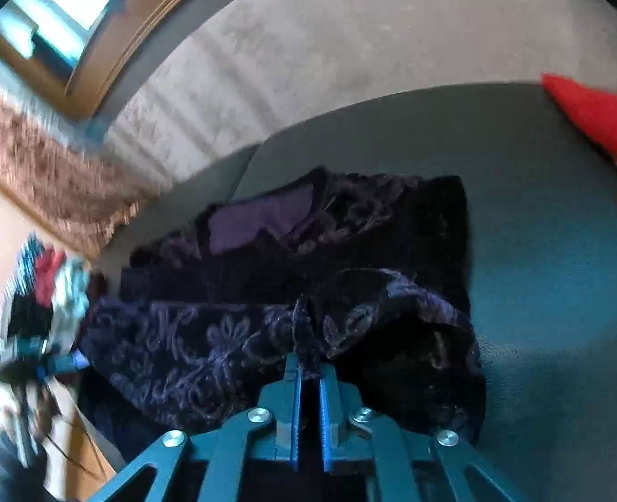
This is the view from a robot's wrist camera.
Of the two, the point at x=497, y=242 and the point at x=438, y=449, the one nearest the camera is the point at x=438, y=449.
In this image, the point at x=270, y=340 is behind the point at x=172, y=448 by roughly 9.4cm.
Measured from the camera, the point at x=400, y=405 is 10.9cm away.
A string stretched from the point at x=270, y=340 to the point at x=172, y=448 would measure 9.6cm.
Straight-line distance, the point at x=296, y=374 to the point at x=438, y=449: 6.1cm.
